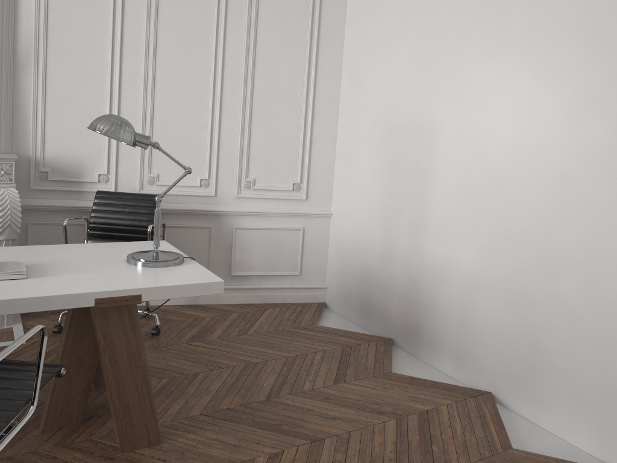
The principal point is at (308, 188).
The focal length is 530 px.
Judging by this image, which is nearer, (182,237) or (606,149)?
(606,149)

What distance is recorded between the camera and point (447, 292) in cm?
342

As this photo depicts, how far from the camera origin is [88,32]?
12.8 feet

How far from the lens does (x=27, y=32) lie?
3.80m

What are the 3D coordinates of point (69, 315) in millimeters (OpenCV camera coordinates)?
(-1090, 581, 2429)

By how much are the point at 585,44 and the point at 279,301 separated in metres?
2.97

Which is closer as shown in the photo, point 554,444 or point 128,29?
point 554,444

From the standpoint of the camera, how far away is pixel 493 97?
3.14 meters

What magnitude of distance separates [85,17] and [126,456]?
9.88ft

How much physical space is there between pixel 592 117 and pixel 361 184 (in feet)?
6.22

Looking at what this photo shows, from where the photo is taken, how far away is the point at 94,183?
4030 millimetres

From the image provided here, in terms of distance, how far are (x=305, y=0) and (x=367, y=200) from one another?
169 centimetres

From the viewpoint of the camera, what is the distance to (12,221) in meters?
3.45

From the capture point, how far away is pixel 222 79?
13.8 feet

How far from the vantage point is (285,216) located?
4451 mm

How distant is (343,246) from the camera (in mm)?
4405

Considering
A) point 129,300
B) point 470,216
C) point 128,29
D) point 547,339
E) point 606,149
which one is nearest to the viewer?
point 129,300

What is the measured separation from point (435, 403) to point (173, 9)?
3.27m

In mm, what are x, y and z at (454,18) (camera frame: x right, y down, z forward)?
(933, -1080, 3401)

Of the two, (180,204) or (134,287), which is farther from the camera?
(180,204)

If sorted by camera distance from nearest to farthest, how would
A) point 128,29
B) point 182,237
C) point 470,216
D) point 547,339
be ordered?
point 547,339 → point 470,216 → point 128,29 → point 182,237

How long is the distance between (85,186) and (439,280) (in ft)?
8.75

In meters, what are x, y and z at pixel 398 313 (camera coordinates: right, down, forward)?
(0.65, 0.90, 3.82)
